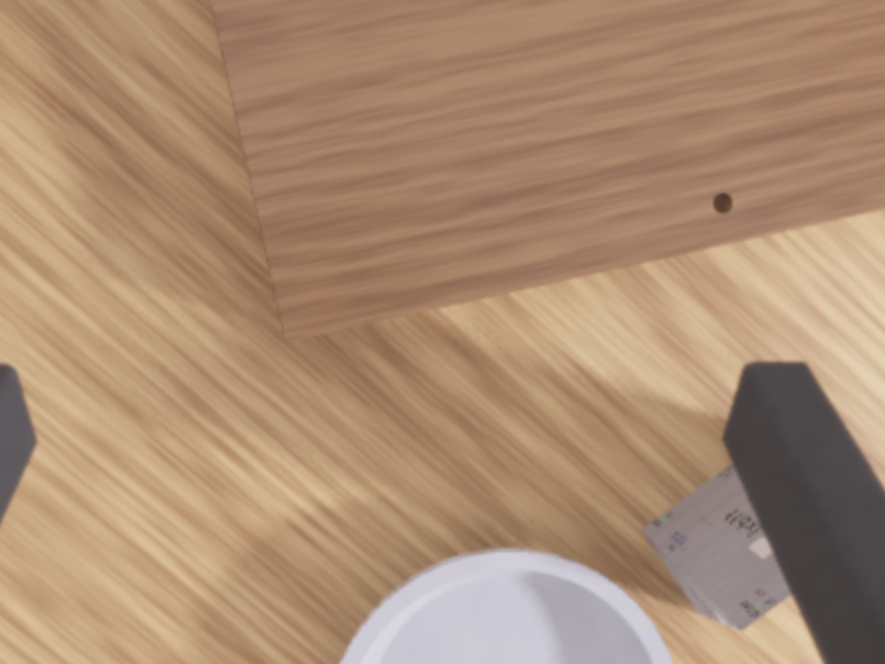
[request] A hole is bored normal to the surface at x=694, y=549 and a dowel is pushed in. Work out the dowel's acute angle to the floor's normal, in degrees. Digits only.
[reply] 90
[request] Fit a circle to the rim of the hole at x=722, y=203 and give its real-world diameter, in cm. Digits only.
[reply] 0.6
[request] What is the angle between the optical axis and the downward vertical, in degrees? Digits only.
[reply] 10
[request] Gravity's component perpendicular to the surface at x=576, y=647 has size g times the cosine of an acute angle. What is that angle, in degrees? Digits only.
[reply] 0
